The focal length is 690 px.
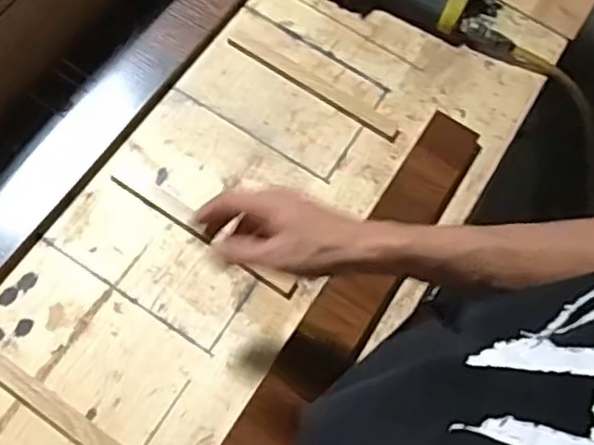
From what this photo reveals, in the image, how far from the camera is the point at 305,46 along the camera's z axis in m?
0.865

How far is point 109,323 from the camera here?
0.691 meters

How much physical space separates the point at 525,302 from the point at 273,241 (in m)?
0.187

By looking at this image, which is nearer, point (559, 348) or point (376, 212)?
point (559, 348)

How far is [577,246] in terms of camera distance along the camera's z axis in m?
0.509

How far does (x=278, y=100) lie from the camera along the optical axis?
32.70 inches

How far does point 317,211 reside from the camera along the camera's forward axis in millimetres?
557

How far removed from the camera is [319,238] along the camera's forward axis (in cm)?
54.2

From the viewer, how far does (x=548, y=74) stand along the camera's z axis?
3.013 feet

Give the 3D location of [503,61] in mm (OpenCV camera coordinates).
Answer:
(266, -210, 910)

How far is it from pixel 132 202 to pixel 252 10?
0.309 metres

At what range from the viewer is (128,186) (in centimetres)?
74.5

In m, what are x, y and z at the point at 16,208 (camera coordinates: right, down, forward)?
(-0.298, -0.015, 0.706)

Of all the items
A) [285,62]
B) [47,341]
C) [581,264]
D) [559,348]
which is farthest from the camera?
[285,62]

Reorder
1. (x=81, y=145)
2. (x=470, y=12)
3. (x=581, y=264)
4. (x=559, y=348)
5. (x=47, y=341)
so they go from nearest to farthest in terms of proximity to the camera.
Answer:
(x=559, y=348) → (x=581, y=264) → (x=47, y=341) → (x=81, y=145) → (x=470, y=12)

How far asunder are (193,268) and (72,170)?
172 millimetres

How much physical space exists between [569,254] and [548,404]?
0.228 metres

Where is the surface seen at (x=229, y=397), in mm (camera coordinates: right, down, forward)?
(-68, 173, 686)

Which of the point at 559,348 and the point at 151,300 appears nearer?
the point at 559,348

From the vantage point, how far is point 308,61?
0.856 m

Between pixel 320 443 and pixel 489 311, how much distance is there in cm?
15.6

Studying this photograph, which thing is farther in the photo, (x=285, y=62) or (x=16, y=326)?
(x=285, y=62)

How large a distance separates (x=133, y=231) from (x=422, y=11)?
481 mm
